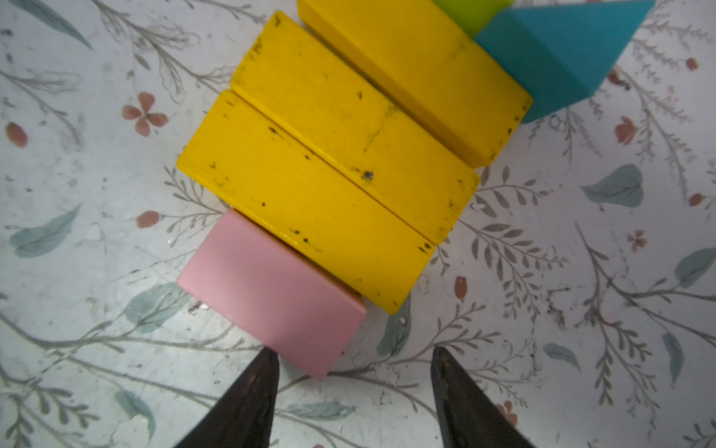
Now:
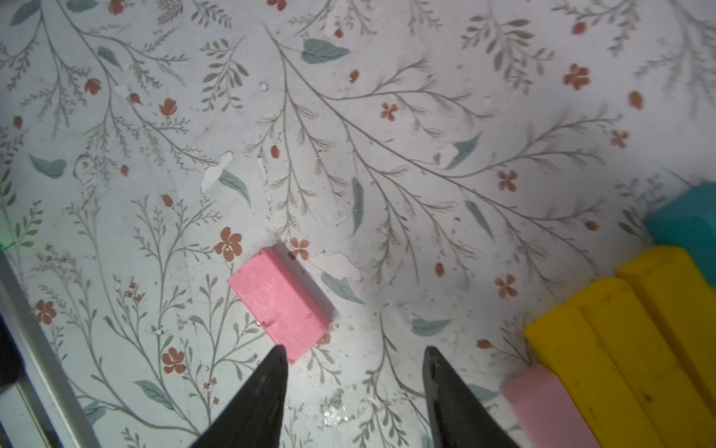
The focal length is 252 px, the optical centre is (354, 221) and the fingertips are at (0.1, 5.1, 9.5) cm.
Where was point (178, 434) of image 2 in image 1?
out of view
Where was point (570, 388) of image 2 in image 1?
[257, 214]
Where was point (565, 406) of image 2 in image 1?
[258, 244]
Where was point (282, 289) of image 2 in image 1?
out of view
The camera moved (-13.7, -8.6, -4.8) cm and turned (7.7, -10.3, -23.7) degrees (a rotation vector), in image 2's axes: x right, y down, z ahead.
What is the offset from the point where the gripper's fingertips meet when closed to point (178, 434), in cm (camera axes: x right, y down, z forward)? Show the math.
In image 1: out of view, so can't triangulate
Depth ≈ 15.8 cm
Right of the camera ≈ -11.2 cm
Down from the camera ≈ 12.5 cm
Offset = (right, down, depth) - fingertips = (-11.2, 12.5, 15.8) - (0.1, 5.1, 9.5) = (-11.3, 7.4, 6.3) cm
Between the fingers? no
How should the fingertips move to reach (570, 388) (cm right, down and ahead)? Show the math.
In image 1: (257, 214)
Lens distortion: small
Corrected for the turn = (257, 214) rotated by (-7.7, 10.3, 23.7) degrees = (309, 219)
Parallax in x = 309 - 570 = -261 px
Pixels from centre = 309 - 354 = -45 px
Depth = (focal length · move right - pixels from centre · move ahead) / parallax = (252 · (-13.7) - (-45) · (-4.8)) / (-261) = (-3452.4 - 216) / (-261) = -3668.4 / (-261) = 14.1 cm
Right of the camera ≈ 12.1 cm
Down from the camera ≈ 8.8 cm
Offset = (right, down, depth) - fingertips = (12.1, 8.8, 14.1) - (0.1, 5.1, 9.5) = (12.0, 3.7, 4.6) cm
Between the fingers? no
